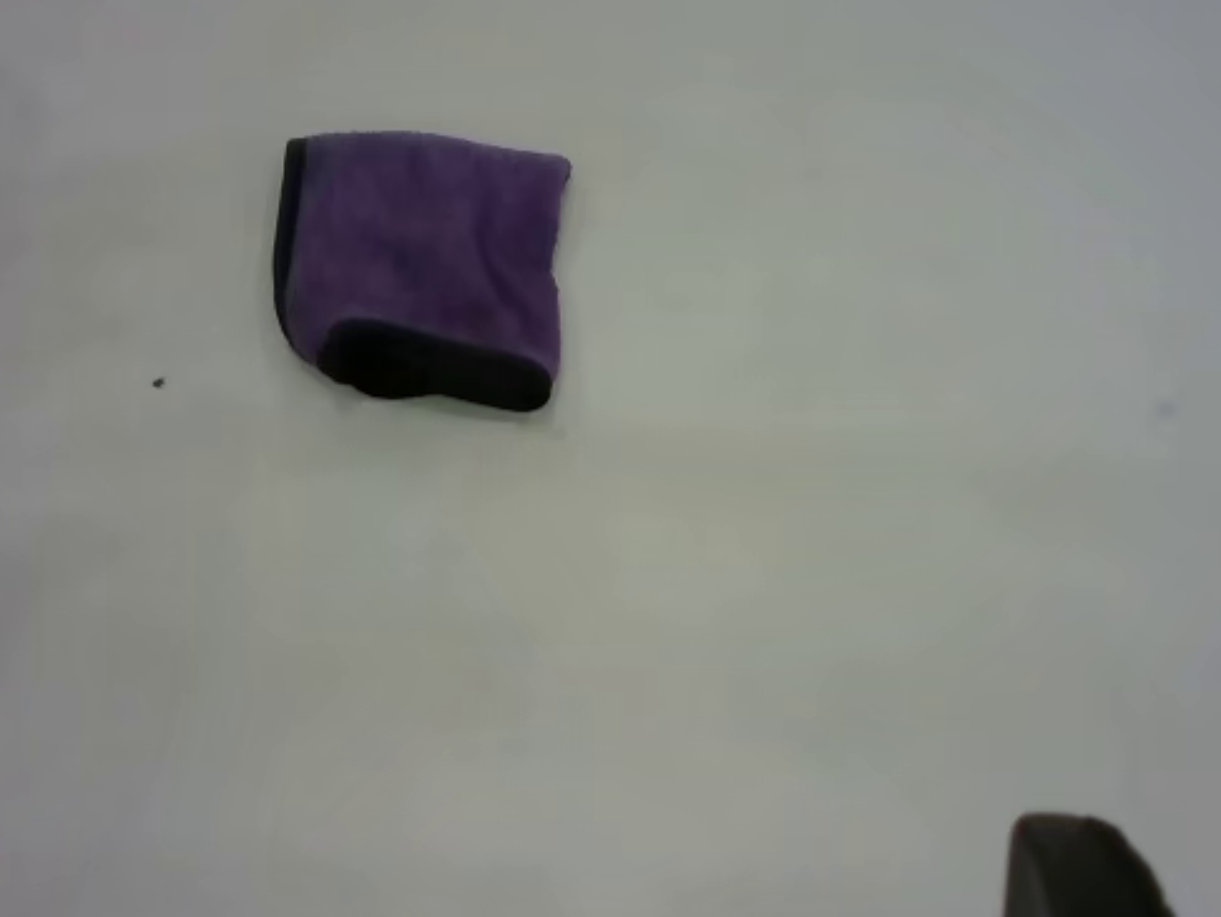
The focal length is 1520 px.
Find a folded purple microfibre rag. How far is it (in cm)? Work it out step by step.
Position in the image: (428, 265)
Opposite edges: (276, 254), (553, 280)
Apparent size = √((553 - 276)² + (280 - 254)²) = 278 px
Real size ≈ 10.7 cm
Depth = focal length × real size / apparent size = 1520 × 10.7 / 278 = 58.5 cm
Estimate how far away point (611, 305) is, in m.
0.584
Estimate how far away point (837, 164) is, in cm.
62.0
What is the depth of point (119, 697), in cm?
50.3
